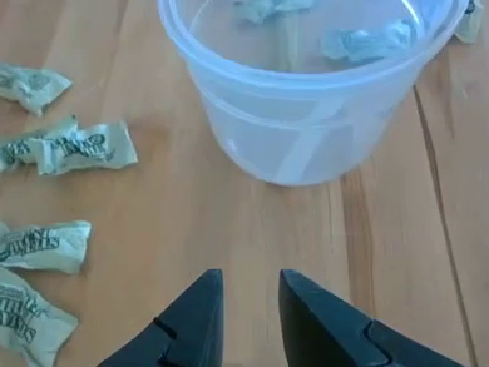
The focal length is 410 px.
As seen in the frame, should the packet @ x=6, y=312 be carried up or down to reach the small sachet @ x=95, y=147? Up
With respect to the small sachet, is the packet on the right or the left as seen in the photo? Left
